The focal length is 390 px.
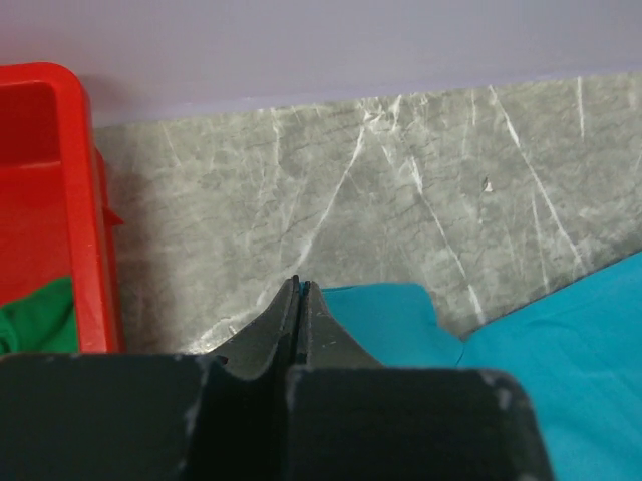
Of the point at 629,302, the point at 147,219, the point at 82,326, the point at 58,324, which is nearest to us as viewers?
the point at 82,326

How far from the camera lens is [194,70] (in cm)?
26.1

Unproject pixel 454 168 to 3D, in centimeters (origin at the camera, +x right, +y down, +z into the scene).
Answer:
(11.0, -6.0, 31.8)

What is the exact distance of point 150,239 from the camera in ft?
0.895

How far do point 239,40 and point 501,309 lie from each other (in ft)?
0.857

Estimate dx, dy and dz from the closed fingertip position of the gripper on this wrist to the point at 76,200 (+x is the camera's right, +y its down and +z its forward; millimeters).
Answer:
(-116, -39, 47)

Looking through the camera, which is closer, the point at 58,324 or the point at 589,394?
the point at 58,324

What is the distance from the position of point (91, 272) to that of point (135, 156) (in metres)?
0.127

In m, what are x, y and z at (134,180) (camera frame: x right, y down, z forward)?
(-0.133, -0.045, 0.282)

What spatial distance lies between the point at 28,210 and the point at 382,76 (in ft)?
0.893

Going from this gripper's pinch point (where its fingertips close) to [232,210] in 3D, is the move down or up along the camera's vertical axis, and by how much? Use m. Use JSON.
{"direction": "up", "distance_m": 0.041}

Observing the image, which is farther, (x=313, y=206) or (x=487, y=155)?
(x=487, y=155)

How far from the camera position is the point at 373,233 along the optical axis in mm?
295

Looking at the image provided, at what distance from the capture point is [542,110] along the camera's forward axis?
344mm

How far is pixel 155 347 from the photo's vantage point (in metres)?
0.256

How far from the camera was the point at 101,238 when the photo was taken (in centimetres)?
19.9

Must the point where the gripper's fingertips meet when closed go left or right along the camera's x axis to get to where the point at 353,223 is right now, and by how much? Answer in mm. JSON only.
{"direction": "right", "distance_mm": 31}

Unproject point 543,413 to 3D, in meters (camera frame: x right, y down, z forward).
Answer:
(0.158, 0.120, 0.274)

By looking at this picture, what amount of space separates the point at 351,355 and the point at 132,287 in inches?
8.88

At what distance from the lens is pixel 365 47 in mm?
273

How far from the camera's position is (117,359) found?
34 millimetres

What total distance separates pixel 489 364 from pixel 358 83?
233 mm

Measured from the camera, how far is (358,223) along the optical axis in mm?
295

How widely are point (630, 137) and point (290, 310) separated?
39.0cm

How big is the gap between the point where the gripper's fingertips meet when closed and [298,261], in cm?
13.3

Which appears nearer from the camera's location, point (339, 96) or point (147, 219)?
point (147, 219)

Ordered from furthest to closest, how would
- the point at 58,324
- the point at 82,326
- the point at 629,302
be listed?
the point at 629,302, the point at 58,324, the point at 82,326
